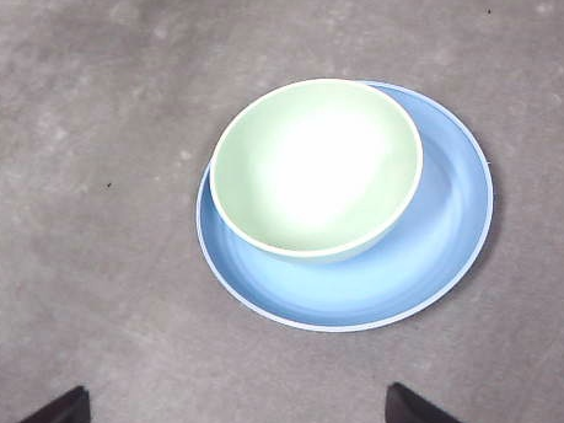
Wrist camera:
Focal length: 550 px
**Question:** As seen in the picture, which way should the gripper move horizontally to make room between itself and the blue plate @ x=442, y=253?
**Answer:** left

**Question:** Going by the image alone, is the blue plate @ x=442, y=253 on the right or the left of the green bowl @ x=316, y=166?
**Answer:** right

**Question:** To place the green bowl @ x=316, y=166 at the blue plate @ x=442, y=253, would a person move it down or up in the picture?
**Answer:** down

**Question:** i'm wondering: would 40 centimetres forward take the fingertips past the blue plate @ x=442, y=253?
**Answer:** yes

